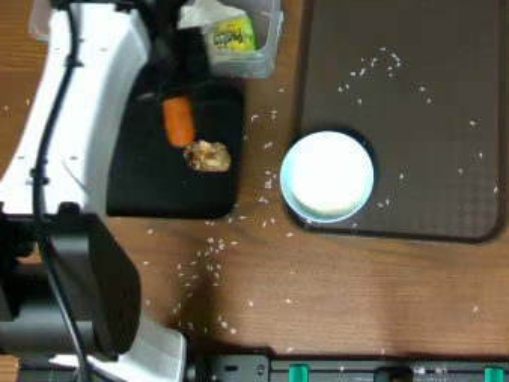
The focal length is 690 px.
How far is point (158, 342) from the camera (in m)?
0.637
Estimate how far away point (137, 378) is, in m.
0.595
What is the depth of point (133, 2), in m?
0.534
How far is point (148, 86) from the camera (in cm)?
71.5
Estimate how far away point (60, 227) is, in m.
0.424
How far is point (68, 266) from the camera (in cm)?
42.4
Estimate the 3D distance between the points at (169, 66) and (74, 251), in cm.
29.6
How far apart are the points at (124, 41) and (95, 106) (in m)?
0.064
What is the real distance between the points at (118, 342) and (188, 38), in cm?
35.3
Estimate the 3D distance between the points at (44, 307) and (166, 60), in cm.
27.9
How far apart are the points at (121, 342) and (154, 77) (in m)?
0.293
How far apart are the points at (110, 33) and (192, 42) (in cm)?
21.3
